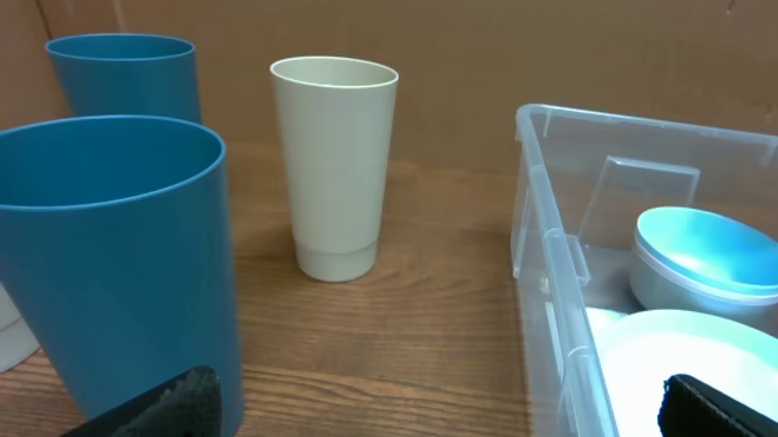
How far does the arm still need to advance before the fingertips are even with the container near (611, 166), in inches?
13.4 inches along the approach axis.

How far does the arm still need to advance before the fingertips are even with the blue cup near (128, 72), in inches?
9.3 inches along the approach axis.

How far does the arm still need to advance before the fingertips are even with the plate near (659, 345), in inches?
7.1 inches along the approach axis.

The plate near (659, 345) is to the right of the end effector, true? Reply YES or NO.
YES.

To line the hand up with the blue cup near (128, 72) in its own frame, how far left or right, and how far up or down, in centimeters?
In the gripper's frame, pointing the fingers straight at the blue cup near (128, 72) calls for a shift of 20.6 centimeters to the left and 3.7 centimeters up.

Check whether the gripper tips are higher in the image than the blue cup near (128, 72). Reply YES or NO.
NO.

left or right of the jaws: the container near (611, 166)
Right.

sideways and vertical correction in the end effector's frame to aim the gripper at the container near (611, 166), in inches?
The alignment correction needed for the container near (611, 166) in the tool frame is 6.2 inches to the right and 2.4 inches down.

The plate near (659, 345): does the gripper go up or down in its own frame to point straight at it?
For pointing at the plate near (659, 345), the required vertical shift in the gripper frame is down.

